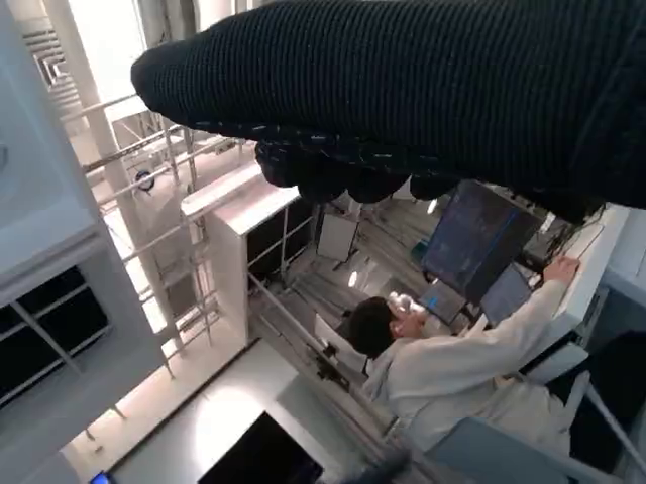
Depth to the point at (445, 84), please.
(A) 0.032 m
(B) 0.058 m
B

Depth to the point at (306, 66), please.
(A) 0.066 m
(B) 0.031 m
A

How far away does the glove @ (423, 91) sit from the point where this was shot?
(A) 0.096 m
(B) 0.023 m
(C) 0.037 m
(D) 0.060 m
D

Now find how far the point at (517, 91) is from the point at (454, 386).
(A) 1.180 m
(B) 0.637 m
A

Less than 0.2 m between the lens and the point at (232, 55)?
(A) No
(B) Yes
B

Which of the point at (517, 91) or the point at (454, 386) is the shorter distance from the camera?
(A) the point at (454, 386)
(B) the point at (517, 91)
B

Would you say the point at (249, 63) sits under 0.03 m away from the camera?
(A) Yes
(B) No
B

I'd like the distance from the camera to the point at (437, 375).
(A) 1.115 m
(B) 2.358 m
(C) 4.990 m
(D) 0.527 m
A

